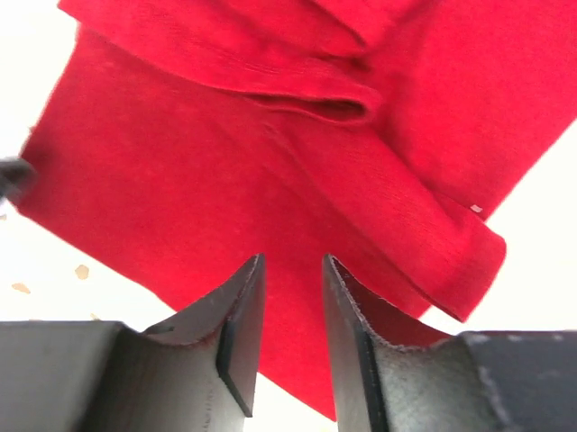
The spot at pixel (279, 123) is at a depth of 15.3 cm.
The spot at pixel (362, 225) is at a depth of 15.3 cm.
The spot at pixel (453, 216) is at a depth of 15.6 cm.
